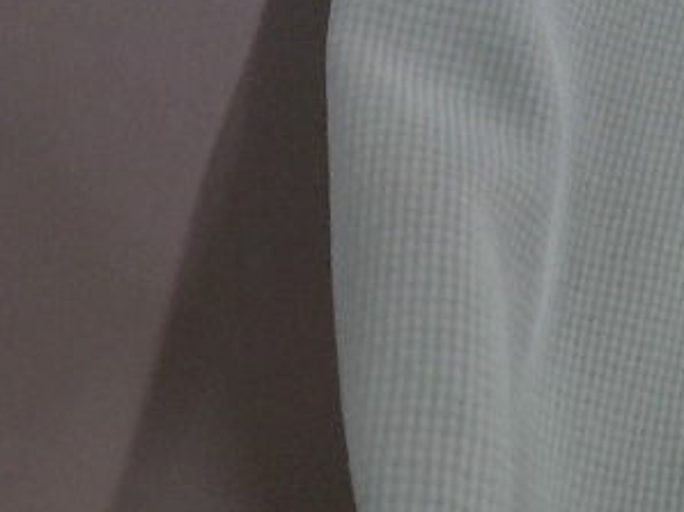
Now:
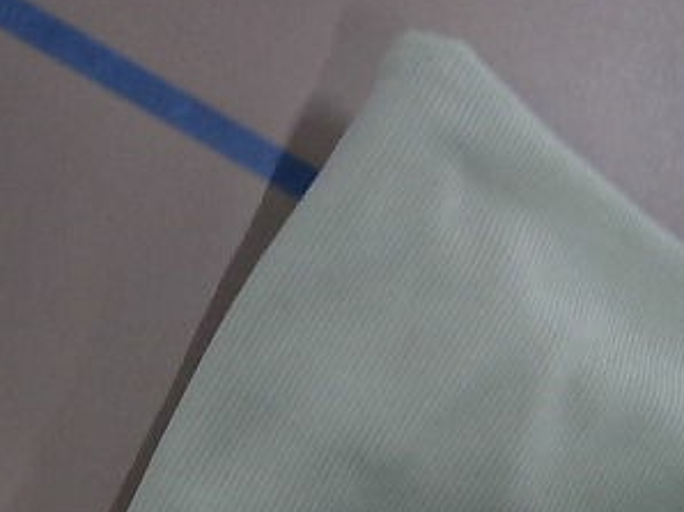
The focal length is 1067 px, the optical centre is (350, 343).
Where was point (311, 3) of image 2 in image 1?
out of view
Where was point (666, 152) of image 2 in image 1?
out of view
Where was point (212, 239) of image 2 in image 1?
out of view
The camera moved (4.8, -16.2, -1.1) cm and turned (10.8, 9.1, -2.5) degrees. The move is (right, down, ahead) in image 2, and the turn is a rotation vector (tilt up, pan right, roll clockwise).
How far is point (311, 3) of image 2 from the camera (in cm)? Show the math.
Match in image 1: out of view, so can't triangulate
Estimated depth ≈ 28.5 cm
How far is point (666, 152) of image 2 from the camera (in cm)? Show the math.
Match in image 1: out of view, so can't triangulate
Estimated depth ≈ 31.0 cm
